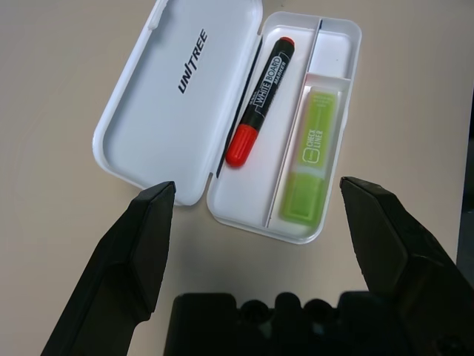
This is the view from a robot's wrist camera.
**Question:** Can you estimate how far the lid at (165, 122) is from the green highlighter at (301, 205)? Measure in inches. Use a full sentence.
**Answer:** The 3D distance between the green highlighter at (301, 205) and the lid at (165, 122) comes to 4.3 inches.

**Question:** Let's figure out how wide the marker at (255, 111) is. Measure in inches. Use a full sentence.
**Answer:** To fit around the marker at (255, 111), the fingers should spread 0.6 inches.

